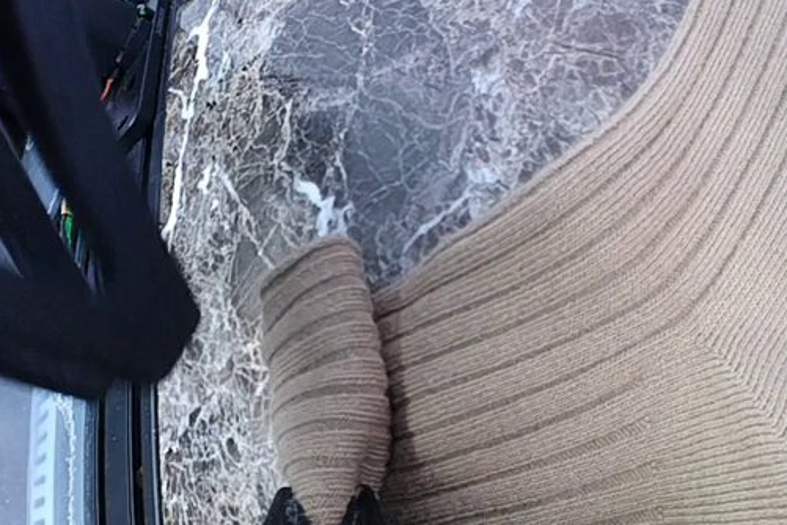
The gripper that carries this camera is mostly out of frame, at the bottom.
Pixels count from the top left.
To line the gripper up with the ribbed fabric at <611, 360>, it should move 1.8 in to the right and 1.4 in up.
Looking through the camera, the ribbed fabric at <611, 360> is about 3.0 in away.
